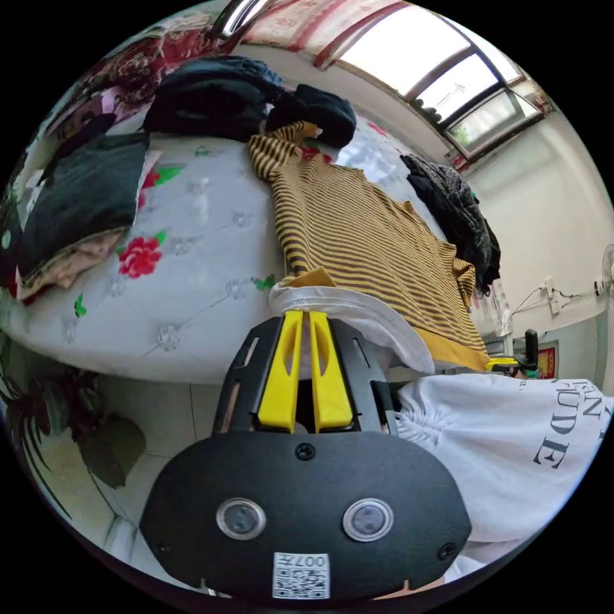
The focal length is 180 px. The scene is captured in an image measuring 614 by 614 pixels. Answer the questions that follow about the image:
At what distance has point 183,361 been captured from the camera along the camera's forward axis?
0.21 m

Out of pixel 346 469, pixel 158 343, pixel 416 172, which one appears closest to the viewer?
pixel 346 469

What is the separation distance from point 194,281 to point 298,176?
14.41 inches

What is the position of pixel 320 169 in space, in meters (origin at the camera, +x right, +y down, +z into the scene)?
(0.029, -0.417, 0.429)

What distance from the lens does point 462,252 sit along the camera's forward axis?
0.71 meters

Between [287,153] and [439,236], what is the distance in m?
0.78

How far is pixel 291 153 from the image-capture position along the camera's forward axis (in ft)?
1.22

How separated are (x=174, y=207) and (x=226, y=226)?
0.12 meters

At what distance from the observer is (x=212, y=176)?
298mm

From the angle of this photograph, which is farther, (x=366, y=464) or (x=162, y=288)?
(x=162, y=288)

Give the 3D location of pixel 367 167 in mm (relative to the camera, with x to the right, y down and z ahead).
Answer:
(248, -635, 611)

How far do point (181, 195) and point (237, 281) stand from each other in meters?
0.23

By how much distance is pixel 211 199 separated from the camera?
0.939 ft

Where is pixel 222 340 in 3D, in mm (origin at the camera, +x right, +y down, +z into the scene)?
(-126, 40, 237)

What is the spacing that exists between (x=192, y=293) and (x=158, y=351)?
99 mm

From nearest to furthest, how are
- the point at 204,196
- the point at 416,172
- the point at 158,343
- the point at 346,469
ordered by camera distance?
the point at 346,469 → the point at 158,343 → the point at 204,196 → the point at 416,172

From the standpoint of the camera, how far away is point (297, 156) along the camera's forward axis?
0.38m

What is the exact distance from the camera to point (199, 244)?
25.8cm

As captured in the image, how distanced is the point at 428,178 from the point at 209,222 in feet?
4.23

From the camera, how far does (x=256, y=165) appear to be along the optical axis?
1.092 ft

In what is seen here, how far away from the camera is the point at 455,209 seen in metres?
0.70

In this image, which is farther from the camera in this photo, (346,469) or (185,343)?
(185,343)

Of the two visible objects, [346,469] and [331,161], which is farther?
[331,161]
